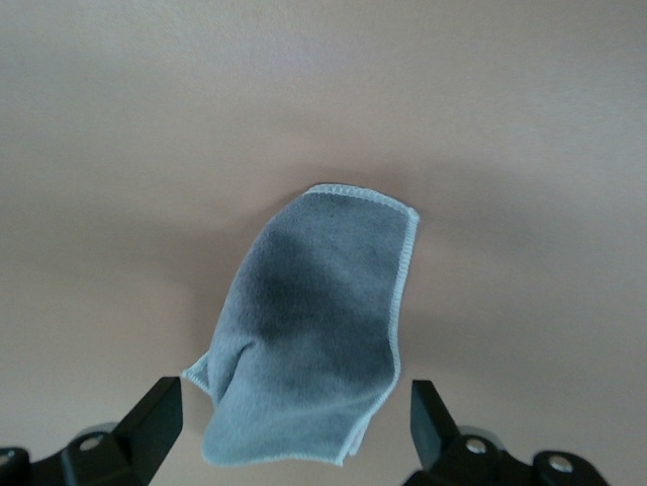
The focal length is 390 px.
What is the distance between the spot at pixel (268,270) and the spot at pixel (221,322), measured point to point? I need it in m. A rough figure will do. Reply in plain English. I get 0.04 m.
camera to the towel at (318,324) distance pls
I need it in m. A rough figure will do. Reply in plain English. I'd say 0.25 m.
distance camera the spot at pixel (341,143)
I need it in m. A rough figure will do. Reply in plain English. About 0.23 m.
